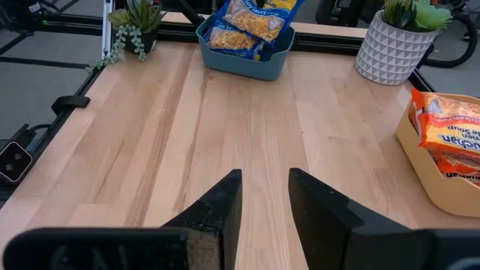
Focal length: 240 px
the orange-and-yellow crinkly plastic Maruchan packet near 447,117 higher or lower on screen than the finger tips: higher
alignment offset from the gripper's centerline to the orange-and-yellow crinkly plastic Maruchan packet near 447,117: 28.5cm right and 4.0cm down
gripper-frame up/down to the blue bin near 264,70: 0.7cm up
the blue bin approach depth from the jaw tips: 43.1cm
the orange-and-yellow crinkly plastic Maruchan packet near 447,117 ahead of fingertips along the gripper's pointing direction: 23.8cm
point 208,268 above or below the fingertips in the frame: below
